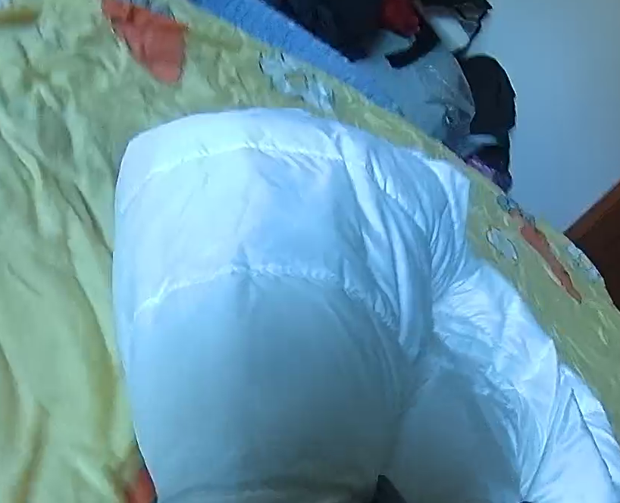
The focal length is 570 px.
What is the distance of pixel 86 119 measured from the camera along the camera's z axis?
295mm

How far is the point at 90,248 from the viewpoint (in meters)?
0.224

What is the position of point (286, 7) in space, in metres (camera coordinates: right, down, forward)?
(-0.052, -0.633, 1.362)

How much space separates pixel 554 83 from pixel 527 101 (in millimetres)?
128

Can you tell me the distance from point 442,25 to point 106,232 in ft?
5.337

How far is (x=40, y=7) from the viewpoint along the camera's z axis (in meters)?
0.377

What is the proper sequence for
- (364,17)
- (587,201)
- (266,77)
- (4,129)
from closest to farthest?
(4,129) < (266,77) < (364,17) < (587,201)

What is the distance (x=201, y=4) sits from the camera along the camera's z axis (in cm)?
72.1

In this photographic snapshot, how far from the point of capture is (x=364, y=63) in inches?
63.03

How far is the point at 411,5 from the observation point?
1.554 meters

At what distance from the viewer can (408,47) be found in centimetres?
163.7

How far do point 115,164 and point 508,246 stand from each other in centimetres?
48.0

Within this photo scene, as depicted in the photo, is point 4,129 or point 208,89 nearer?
point 4,129

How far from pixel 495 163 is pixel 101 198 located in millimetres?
1757

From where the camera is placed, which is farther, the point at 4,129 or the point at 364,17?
the point at 364,17

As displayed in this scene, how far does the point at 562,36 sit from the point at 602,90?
0.801 feet

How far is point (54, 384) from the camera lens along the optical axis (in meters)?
0.171

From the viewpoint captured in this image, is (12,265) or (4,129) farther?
(4,129)

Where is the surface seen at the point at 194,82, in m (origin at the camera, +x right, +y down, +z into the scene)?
(-0.088, -0.134, 0.425)

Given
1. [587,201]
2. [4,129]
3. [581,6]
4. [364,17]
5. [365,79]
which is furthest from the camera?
[587,201]

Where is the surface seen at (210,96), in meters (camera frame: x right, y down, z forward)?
(-0.074, -0.121, 0.423)

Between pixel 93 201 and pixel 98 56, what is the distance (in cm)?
17.7

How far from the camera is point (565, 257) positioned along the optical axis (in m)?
0.779
